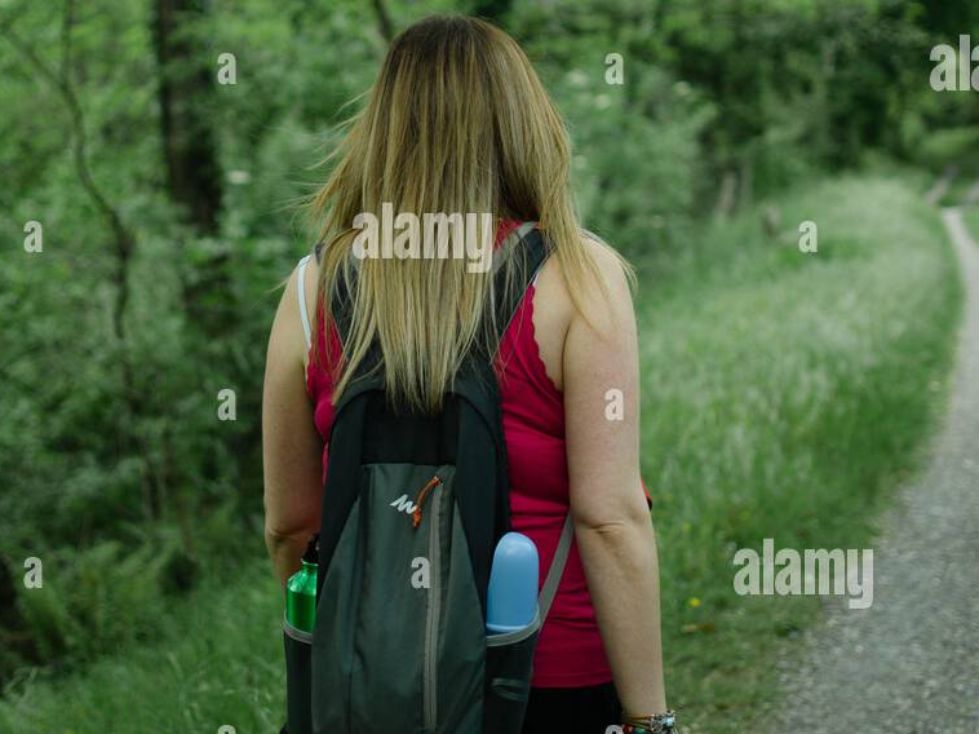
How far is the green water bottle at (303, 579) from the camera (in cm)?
231.2
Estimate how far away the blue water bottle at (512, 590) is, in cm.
214.6
